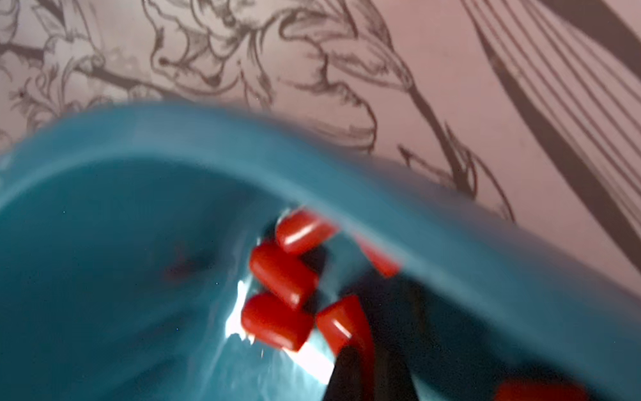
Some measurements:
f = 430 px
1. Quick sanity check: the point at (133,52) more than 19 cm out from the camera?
No.
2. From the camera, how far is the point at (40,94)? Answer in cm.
Approximately 15.3 cm.
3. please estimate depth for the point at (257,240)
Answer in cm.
Approximately 11.6 cm.
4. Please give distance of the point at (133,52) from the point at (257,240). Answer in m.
Approximately 0.068 m.
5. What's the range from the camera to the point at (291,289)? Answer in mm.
Approximately 110 mm.
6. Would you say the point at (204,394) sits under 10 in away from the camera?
Yes.
